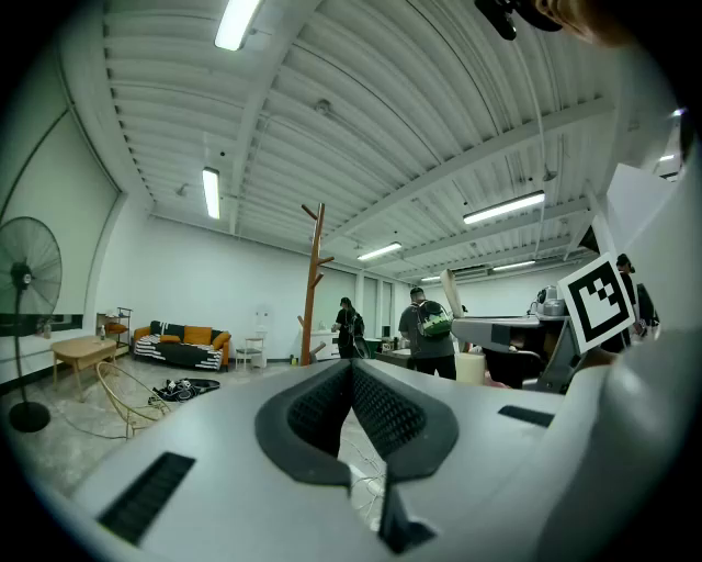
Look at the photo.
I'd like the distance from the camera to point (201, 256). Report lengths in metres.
3.51
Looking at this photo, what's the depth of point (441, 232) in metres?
3.92
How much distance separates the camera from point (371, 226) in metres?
3.92
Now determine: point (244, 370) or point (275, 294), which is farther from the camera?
point (275, 294)
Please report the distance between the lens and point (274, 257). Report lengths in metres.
4.74
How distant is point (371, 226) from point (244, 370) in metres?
4.66
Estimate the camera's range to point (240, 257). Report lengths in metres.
4.15
